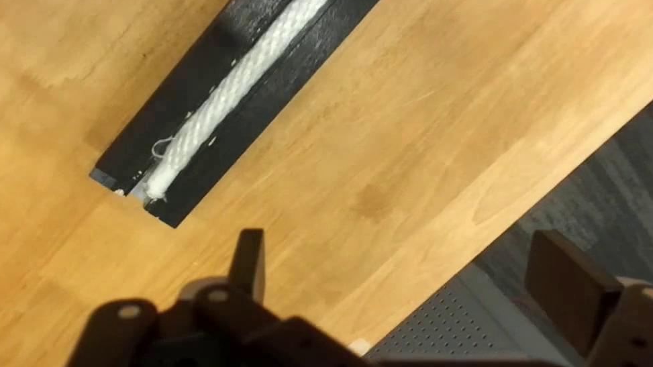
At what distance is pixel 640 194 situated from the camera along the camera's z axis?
4.920 feet

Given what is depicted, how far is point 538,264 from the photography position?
0.156 meters

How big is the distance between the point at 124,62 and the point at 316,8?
14.2 centimetres

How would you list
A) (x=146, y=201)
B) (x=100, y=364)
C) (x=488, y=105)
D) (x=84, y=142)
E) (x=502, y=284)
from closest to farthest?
1. (x=100, y=364)
2. (x=146, y=201)
3. (x=84, y=142)
4. (x=488, y=105)
5. (x=502, y=284)

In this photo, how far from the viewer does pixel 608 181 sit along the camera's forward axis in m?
1.451

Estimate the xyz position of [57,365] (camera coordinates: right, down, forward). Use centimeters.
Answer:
(-24.0, 16.3, 42.6)

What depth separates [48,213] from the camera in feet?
1.211

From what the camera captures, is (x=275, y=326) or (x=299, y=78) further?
(x=299, y=78)

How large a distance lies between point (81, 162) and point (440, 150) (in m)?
0.288

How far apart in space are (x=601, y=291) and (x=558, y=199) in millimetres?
1438

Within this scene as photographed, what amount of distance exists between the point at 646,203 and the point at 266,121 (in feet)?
5.146

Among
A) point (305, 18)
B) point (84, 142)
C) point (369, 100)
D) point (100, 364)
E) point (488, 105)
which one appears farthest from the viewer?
point (488, 105)

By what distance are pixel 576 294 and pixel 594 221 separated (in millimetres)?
1551

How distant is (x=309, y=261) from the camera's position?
44.5 cm

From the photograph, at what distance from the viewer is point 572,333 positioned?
13.6 centimetres

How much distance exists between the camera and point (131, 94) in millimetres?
350

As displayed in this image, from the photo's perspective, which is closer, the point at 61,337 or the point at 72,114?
the point at 72,114

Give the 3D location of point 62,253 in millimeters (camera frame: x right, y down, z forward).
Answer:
(-211, 56, 385)

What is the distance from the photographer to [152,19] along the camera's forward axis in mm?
334

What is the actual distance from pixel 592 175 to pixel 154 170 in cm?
140.9

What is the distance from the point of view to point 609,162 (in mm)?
1424

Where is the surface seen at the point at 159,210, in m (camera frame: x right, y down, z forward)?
(-0.113, 0.018, 0.329)

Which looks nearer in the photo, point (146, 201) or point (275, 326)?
point (275, 326)
